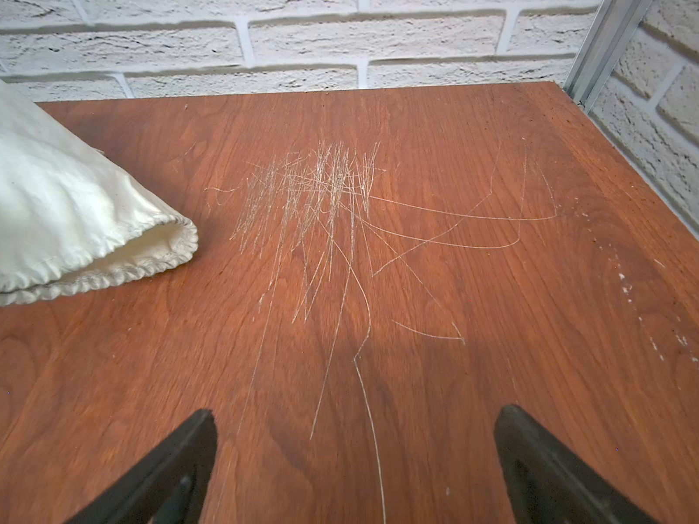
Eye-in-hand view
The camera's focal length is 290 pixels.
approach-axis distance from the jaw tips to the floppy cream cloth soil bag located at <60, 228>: 0.09 metres
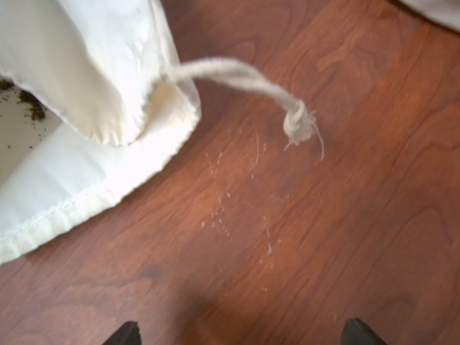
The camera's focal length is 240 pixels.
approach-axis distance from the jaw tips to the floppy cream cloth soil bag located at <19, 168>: 0.06 metres
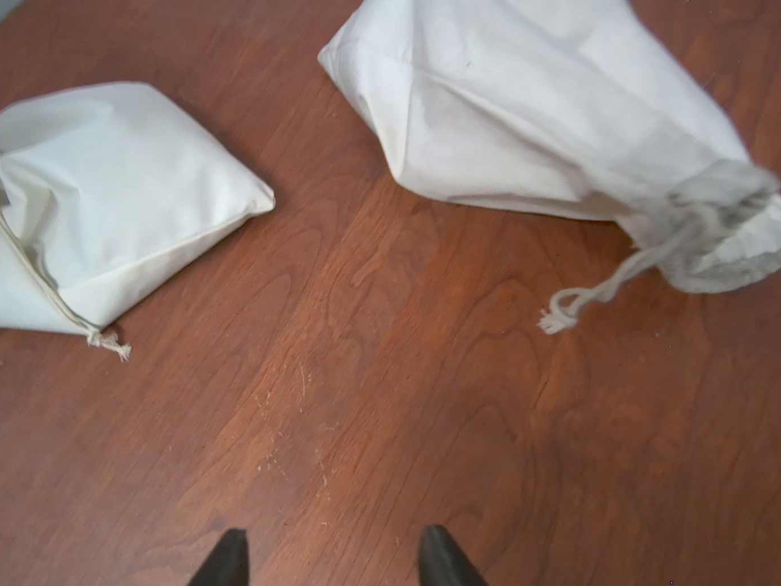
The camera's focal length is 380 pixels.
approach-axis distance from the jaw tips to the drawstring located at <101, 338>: 0.17 metres
